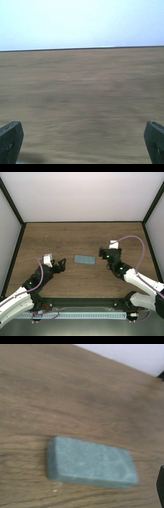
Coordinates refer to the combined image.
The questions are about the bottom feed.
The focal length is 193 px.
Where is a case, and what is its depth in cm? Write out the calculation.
Position in the image: (91, 462)
Opposite edges: (89, 485), (95, 443)
Apparent size = sqrt((95 - 89)^2 + (485 - 443)^2) = 42 px
True size: about 7.0 cm
Depth = focal length * true size / apparent size = 193 * 7.0 / 42 = 32.2 cm
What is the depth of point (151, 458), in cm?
45.1
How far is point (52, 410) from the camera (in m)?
0.384
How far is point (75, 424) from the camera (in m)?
0.391
